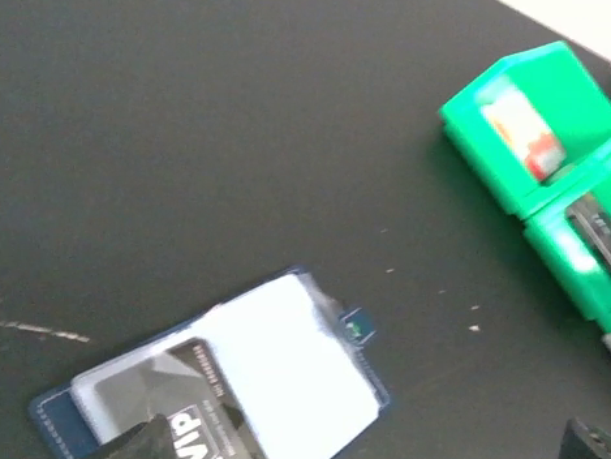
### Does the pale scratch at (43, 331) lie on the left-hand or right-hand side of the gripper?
left

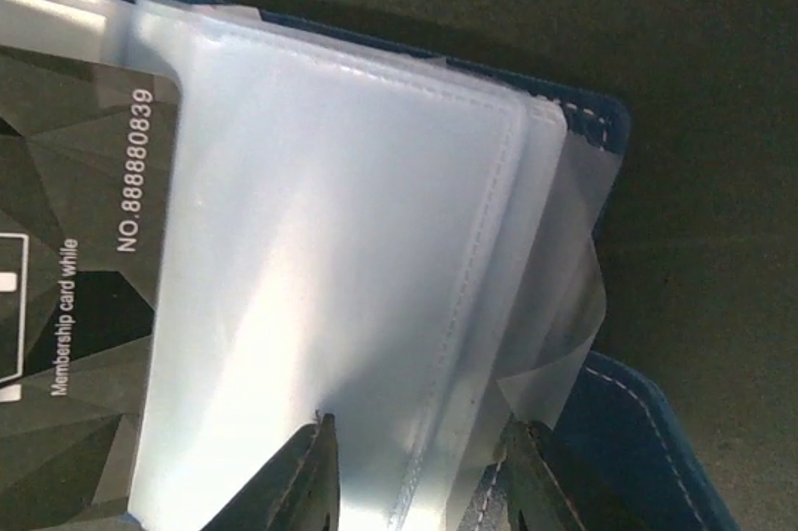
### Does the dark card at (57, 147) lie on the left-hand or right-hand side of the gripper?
left

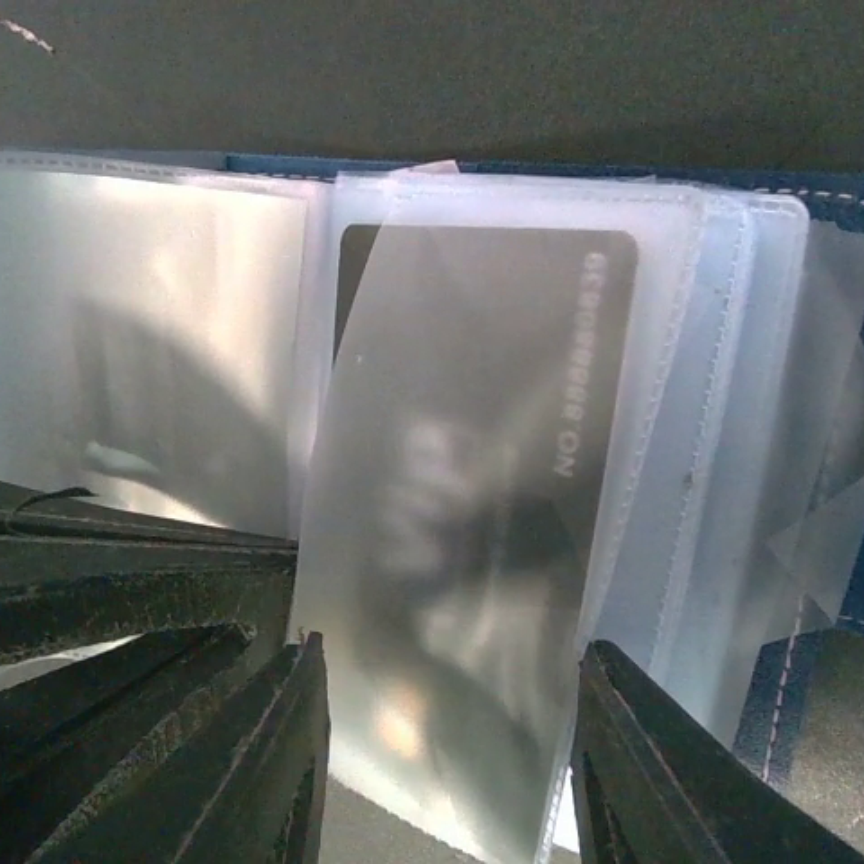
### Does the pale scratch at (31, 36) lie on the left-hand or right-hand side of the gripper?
left

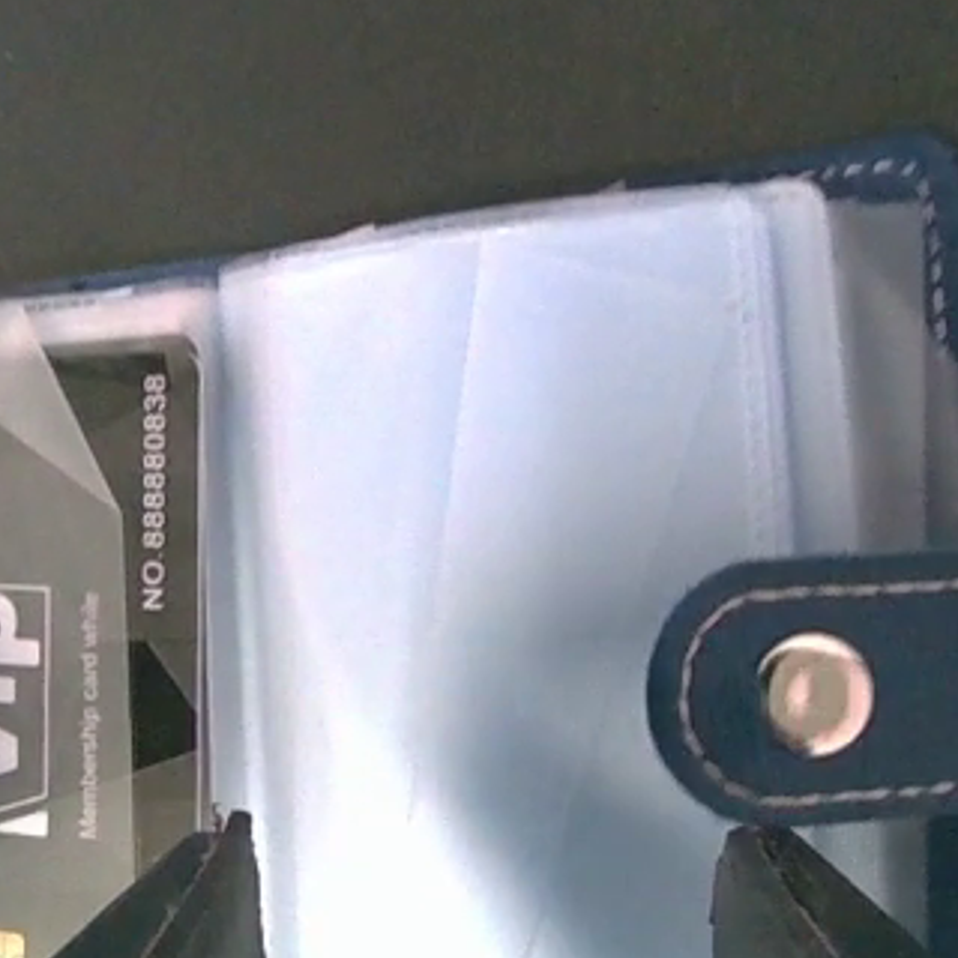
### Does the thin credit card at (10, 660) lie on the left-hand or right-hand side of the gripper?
left

